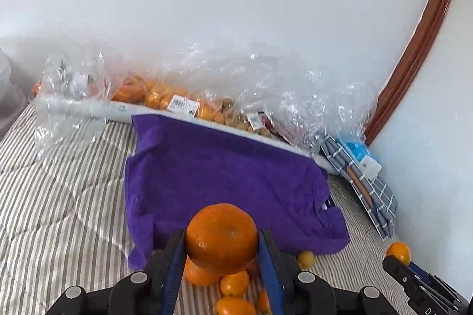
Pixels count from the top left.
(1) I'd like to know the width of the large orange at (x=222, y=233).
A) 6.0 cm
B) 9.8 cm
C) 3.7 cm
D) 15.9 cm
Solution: C
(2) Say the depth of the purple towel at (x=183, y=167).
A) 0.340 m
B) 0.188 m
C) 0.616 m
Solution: A
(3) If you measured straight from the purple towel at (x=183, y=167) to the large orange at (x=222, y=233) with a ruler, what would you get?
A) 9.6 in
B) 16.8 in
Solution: A
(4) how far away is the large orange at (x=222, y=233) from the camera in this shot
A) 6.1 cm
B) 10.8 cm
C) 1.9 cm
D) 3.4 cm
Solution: B
